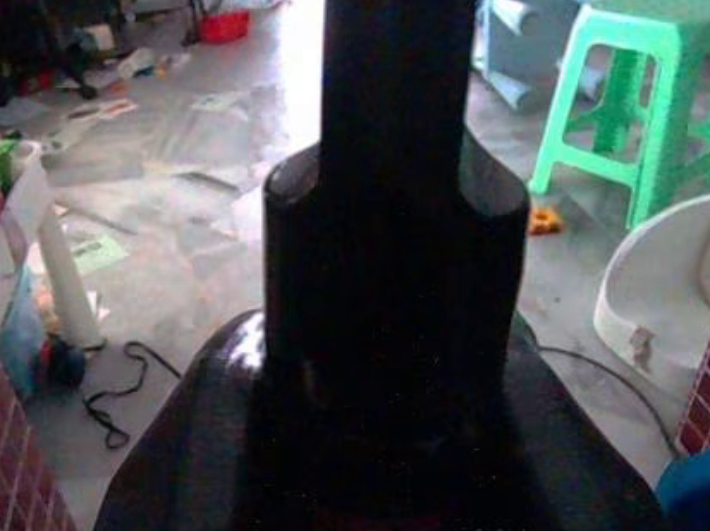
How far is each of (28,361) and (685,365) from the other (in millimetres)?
1045

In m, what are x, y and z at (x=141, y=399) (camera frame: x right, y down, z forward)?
(-0.360, 0.226, 1.147)

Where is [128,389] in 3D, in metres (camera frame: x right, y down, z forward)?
(-0.390, 0.212, 1.166)

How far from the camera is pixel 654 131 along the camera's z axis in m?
1.414

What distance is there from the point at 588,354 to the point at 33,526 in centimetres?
89.1

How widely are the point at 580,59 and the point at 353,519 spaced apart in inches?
61.35

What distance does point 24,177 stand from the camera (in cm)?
99.3

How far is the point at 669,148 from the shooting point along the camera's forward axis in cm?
142.9

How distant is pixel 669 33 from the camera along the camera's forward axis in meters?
1.350

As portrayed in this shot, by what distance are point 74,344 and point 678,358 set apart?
3.270ft

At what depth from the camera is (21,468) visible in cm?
71.3

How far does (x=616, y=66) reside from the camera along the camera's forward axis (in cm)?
166.3

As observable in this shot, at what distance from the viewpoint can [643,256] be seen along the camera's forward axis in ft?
4.025

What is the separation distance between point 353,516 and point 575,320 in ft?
4.154

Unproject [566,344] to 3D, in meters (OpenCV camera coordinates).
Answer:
(0.361, 0.137, 1.223)

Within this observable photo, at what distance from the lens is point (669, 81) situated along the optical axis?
53.93 inches

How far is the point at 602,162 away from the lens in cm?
150.2
